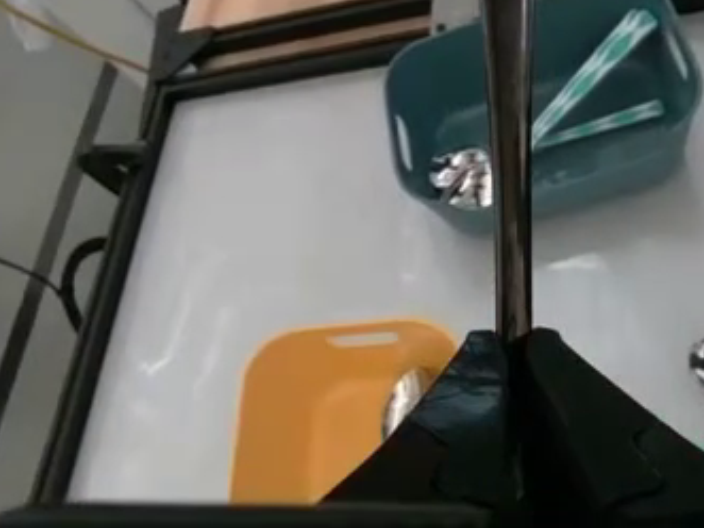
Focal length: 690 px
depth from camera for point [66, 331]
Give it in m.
roughly 1.90 metres

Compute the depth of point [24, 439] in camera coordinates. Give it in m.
roughly 1.80 metres

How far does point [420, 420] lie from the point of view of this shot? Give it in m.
roughly 0.08 metres

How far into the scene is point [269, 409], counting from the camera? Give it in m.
roughly 0.45 metres

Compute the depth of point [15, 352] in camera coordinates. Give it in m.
roughly 1.95 metres

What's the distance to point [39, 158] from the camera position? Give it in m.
roughly 2.30 metres

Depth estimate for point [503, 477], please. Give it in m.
roughly 0.06 metres

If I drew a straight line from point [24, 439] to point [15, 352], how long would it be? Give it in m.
roughly 0.26 metres

